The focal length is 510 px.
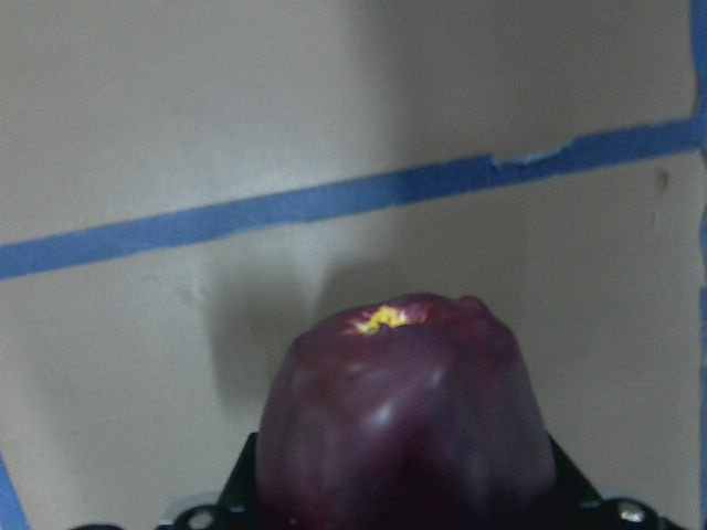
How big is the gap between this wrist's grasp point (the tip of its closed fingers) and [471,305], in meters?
0.052

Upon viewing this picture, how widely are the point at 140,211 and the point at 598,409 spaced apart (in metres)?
0.166

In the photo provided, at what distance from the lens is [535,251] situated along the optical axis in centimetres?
16.3

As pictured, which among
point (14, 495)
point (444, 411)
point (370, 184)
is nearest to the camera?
point (444, 411)

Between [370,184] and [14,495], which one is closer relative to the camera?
[370,184]

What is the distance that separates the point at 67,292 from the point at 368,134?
108 millimetres

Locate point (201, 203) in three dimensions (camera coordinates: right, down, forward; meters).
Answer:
(-0.048, -0.019, 0.158)

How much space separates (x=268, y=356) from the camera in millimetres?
170

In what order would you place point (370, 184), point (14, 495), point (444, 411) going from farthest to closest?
point (14, 495) → point (370, 184) → point (444, 411)

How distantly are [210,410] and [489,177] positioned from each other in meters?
0.120

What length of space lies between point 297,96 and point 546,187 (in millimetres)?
81

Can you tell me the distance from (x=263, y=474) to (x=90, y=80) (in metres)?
0.121

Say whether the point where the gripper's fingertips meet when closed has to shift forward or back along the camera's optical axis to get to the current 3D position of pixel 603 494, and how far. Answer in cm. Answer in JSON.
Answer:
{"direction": "forward", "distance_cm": 2.5}

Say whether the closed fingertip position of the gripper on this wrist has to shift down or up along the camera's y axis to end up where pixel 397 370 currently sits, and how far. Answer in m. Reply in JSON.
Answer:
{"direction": "up", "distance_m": 0.030}

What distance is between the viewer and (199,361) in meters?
0.170

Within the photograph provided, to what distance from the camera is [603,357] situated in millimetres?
173

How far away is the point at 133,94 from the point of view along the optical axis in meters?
0.150

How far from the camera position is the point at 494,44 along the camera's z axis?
0.148 meters

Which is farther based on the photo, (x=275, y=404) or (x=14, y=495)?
(x=14, y=495)

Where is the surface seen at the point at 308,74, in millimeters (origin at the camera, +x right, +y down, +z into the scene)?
(-15, -55, 149)

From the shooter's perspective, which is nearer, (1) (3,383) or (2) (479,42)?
(2) (479,42)

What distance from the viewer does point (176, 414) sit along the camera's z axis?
17.4cm

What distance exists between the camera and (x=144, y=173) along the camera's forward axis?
15.5 centimetres

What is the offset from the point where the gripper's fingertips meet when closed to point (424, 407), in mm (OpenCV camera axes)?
(5, -21, -27)

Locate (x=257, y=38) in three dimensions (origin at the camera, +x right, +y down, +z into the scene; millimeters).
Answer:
(-29, -65, 147)

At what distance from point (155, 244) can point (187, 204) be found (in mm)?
17

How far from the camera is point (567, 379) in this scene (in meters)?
0.174
